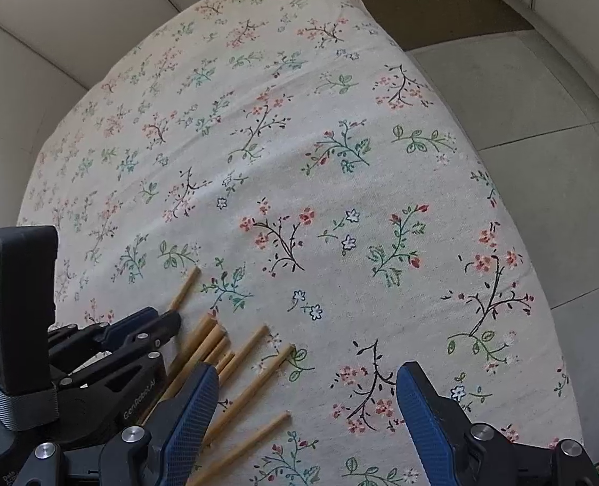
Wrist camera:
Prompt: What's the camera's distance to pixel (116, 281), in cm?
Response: Estimated at 27.1 centimeters.

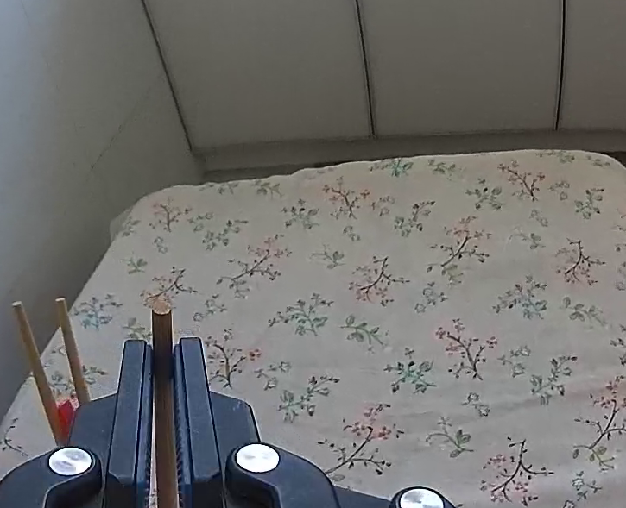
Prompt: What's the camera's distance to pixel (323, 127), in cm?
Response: Estimated at 106.9 centimeters.

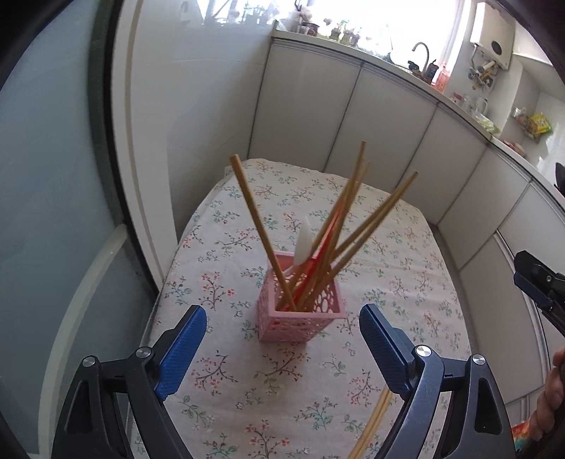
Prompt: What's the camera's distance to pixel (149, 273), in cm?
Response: Estimated at 23.4 centimeters.

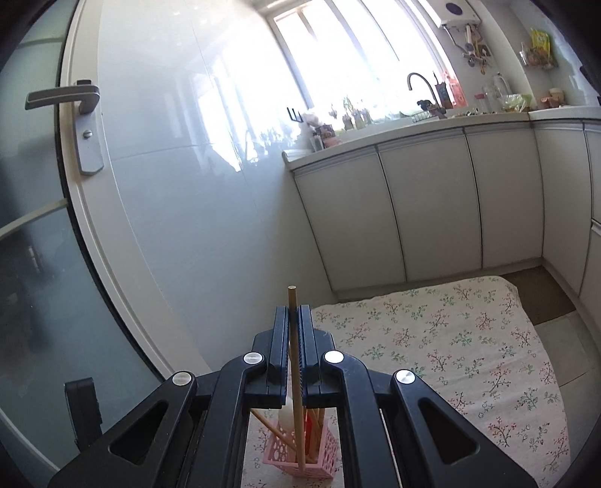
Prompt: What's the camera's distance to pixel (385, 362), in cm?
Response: Estimated at 41.1 centimeters.

